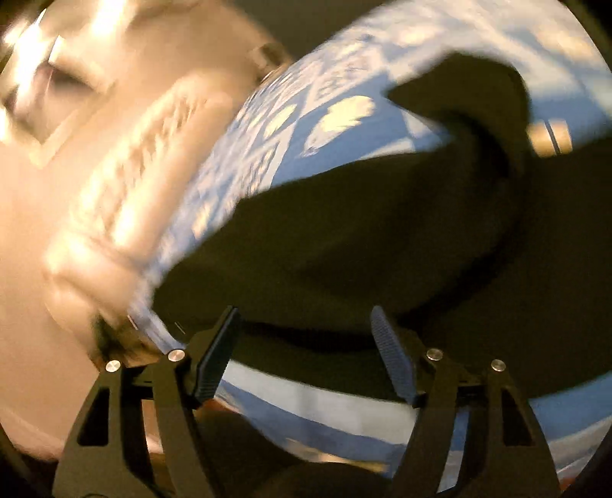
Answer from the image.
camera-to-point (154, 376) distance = 6.2 cm.
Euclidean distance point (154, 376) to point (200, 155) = 138.7 cm.
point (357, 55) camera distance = 48.1 cm.
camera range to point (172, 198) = 104.8 cm.
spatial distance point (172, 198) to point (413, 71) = 115.3 cm.
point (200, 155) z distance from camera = 119.0 cm.
